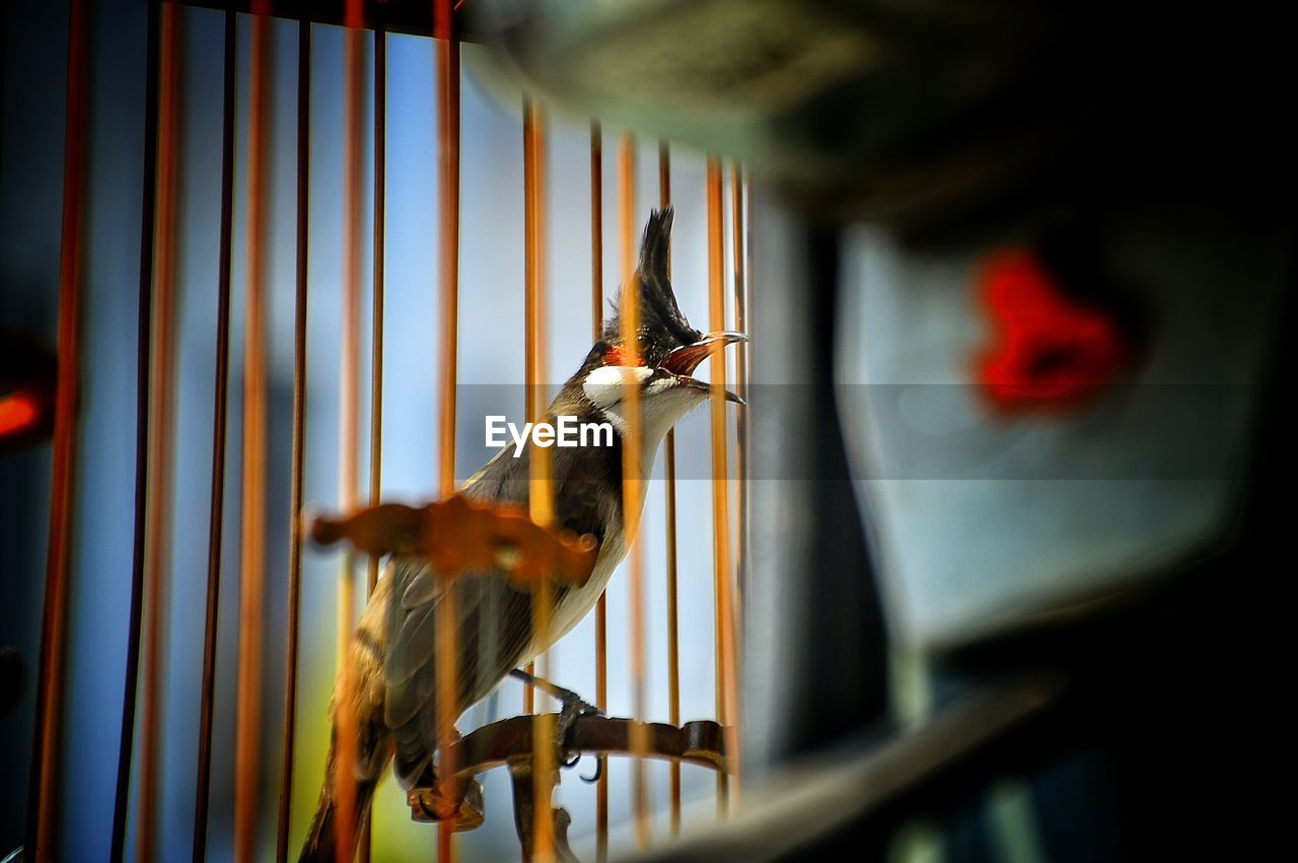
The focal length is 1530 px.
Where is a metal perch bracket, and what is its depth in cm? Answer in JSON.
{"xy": [519, 764], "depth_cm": 40.3}
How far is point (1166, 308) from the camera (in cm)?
43.8
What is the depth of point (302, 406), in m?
0.402
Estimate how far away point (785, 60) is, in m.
0.413
